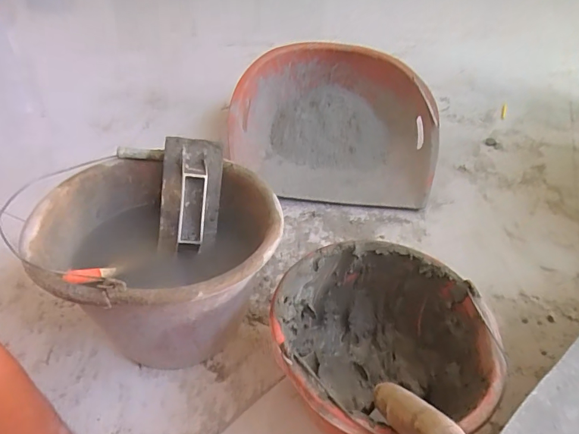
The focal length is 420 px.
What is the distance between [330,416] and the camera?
37.8cm

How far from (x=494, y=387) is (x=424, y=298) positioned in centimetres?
15.8

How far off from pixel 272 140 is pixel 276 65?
17.3cm

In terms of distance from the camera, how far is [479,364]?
0.442 meters

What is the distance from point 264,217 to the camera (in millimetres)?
540

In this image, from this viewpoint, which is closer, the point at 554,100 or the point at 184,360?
the point at 184,360

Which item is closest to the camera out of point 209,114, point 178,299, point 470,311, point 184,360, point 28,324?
point 178,299

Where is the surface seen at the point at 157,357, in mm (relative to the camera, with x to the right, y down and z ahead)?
(-165, 175, 529)

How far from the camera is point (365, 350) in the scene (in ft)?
1.839

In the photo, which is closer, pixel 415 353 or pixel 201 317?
pixel 201 317

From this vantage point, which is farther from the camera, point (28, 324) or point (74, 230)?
point (28, 324)

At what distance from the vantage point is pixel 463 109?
1143 mm

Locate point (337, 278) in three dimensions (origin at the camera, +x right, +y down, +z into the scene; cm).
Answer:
(6.3, 8.0, 55.1)

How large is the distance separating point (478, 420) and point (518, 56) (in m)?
1.418

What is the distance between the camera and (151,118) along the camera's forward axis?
3.506 ft

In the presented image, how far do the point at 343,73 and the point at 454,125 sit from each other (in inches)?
12.46

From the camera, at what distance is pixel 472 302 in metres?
0.477

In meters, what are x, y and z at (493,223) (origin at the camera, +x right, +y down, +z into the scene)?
(0.388, 0.012, 0.806)

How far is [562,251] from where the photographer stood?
2.486 feet

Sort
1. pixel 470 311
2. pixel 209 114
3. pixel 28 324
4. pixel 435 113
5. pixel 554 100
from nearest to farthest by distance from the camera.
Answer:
pixel 470 311
pixel 28 324
pixel 435 113
pixel 209 114
pixel 554 100

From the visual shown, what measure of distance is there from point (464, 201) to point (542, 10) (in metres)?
0.999

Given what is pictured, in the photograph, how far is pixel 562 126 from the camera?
1.090 meters

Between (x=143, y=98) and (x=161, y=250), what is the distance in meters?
0.758
